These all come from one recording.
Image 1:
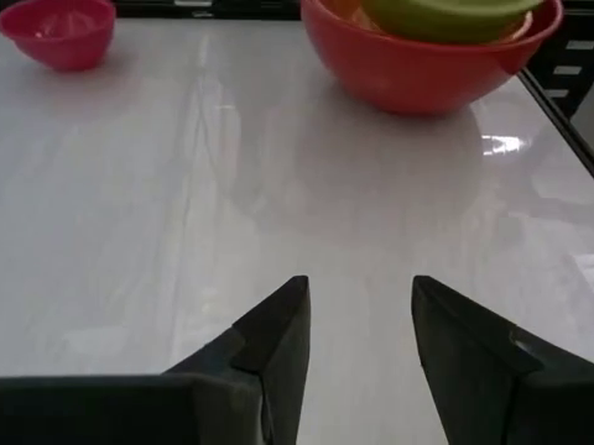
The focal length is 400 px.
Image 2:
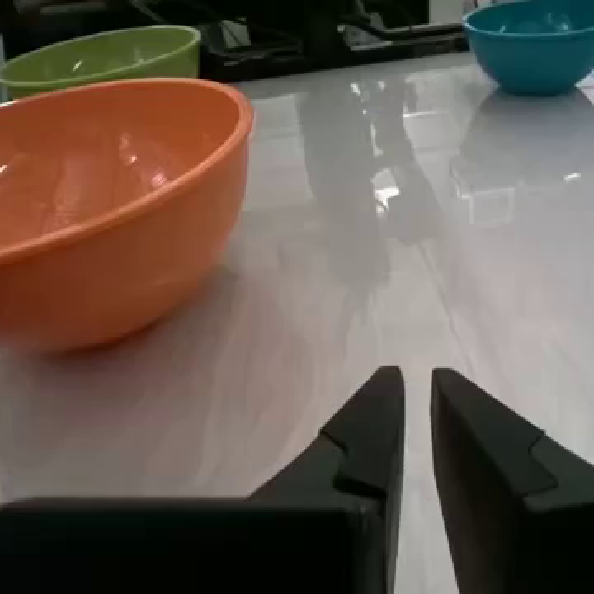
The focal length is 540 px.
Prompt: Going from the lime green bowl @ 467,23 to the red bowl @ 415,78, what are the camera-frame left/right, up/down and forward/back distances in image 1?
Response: 35 mm left / 34 mm down / 28 mm forward

